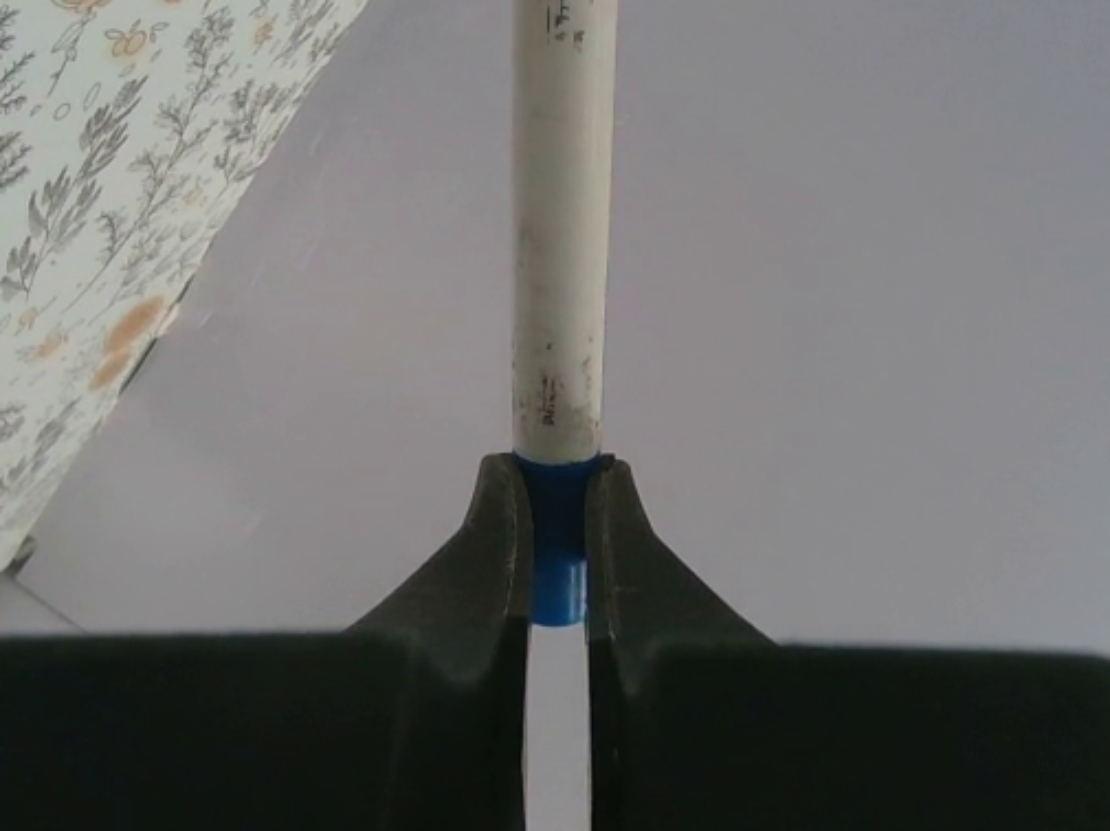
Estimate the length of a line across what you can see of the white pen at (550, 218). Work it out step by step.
Real span ≈ 1.3 cm
Edge pixels: (516, 217), (608, 220)
Span in pixels = √((608 − 516)² + (220 − 217)²) = 92 px
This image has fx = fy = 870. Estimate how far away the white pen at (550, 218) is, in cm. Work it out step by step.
Distance from the camera = focal length × real span ÷ span in pixels = 870 × 1.3 ÷ 92 = 12.3 cm
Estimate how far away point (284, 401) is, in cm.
54.1
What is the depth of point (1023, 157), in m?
0.408
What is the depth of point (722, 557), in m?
0.511
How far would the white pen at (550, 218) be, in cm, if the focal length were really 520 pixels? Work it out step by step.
Distance from the camera = focal length × real span ÷ span in pixels = 520 × 1.3 ÷ 92 = 7.3 cm
